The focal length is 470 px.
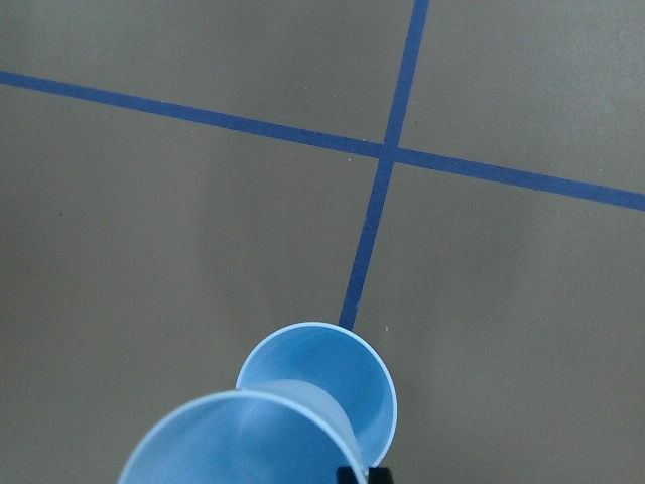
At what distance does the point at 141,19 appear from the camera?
35.3cm

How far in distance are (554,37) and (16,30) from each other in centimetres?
40.4

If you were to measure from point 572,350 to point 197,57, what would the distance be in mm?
319

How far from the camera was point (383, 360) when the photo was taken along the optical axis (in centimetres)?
29.4

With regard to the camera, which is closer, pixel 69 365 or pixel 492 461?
pixel 492 461

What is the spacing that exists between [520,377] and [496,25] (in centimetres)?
22.5

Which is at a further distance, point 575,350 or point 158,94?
point 158,94

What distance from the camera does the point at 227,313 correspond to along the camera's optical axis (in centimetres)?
31.5

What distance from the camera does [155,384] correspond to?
12.54 inches

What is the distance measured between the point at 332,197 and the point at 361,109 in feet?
0.21

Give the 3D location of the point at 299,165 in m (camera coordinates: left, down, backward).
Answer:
(0.016, -0.051, -0.318)

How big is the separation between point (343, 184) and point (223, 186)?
0.278 ft

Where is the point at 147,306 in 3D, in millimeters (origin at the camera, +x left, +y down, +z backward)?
(123, 46, -326)

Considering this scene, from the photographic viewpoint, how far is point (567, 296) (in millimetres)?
280

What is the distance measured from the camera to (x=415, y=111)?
308mm

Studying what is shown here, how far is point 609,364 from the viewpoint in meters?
0.27

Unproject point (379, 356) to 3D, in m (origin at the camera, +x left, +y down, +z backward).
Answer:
(-0.036, 0.073, -0.294)

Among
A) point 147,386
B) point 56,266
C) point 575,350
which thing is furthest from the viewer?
point 56,266

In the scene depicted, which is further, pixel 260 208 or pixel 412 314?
pixel 260 208

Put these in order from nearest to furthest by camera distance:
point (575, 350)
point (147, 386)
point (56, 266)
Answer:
point (575, 350), point (147, 386), point (56, 266)

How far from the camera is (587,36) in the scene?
29.4 centimetres

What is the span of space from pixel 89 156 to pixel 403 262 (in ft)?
0.80

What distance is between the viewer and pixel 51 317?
33.8 centimetres
